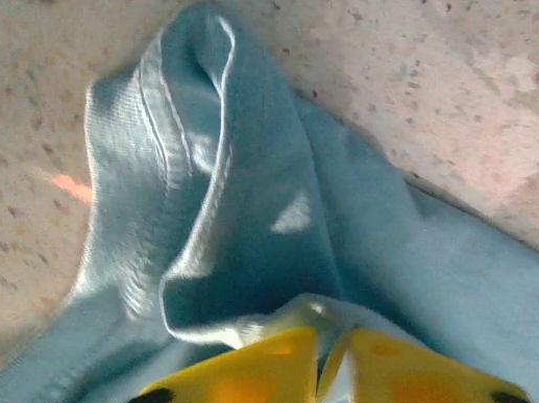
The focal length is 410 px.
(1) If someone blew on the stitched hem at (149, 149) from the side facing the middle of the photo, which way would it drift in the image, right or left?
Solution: Left
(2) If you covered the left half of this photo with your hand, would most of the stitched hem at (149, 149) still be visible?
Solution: No
